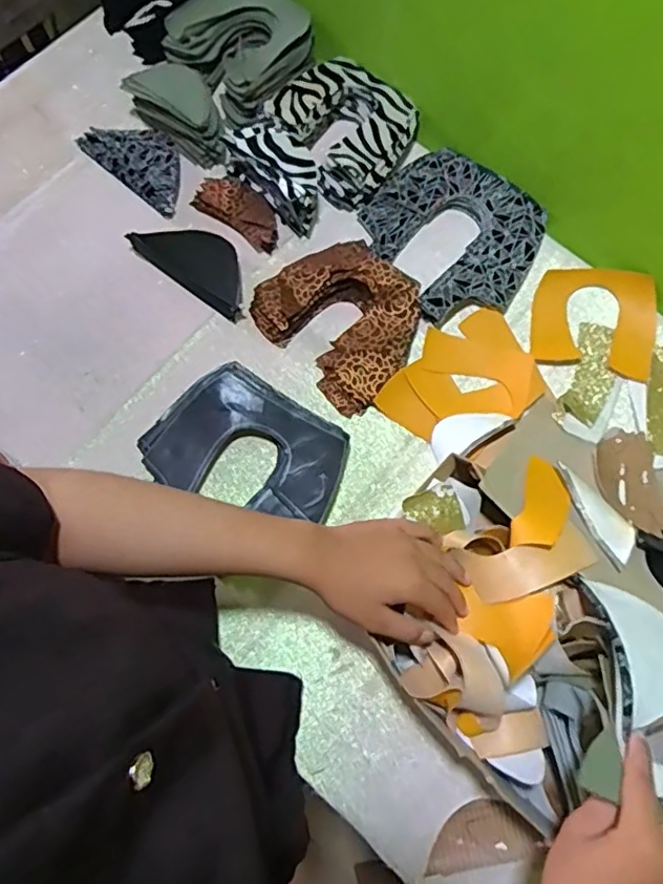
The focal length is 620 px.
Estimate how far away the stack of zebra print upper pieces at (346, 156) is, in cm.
72.8
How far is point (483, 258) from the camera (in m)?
0.68
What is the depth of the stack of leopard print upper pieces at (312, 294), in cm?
66.2
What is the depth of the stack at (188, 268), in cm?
68.8
